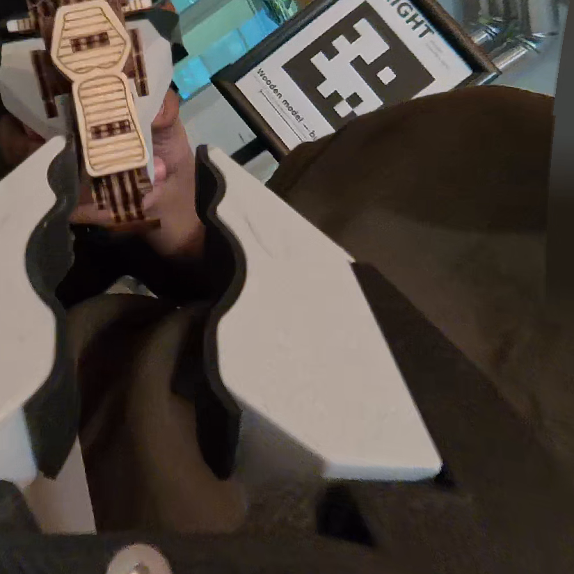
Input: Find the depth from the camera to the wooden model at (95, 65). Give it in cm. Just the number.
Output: 12.3
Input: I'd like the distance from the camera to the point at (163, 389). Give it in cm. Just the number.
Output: 26.5
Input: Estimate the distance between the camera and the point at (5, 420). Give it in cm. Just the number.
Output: 6.4
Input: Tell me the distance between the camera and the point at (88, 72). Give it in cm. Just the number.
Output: 12.3
